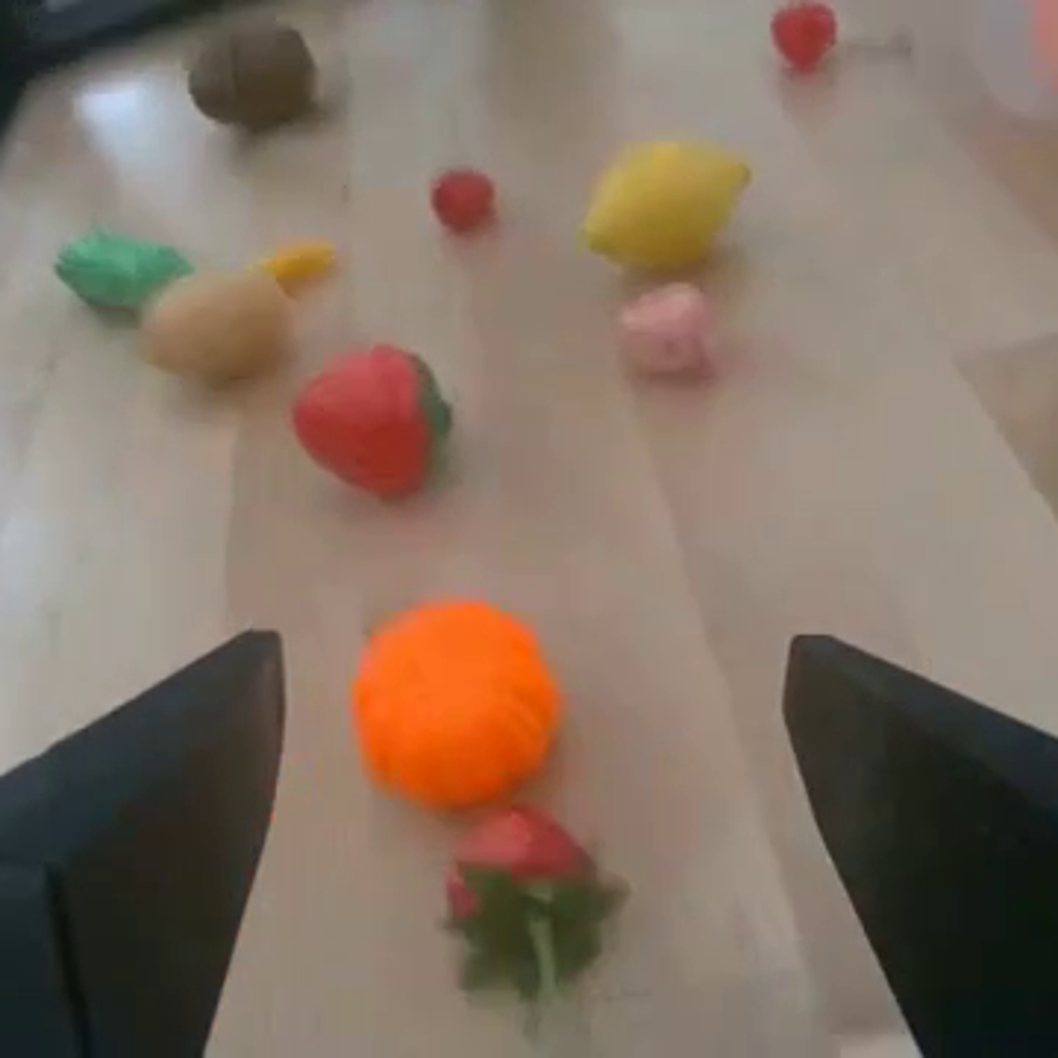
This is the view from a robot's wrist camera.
How much distance separates the camera from the brown kiwi-like fruit? Give it in mm. Leave out the unit. Answer: 482
How wide does the hand have to open to take the red toy strawberry at (368, 407)? Give it in mm. Leave out the unit. Answer: 43
Where along the depth axis is the red toy strawberry at (368, 407), counting from the camera? Give it in mm. Leave out the unit. Answer: 287
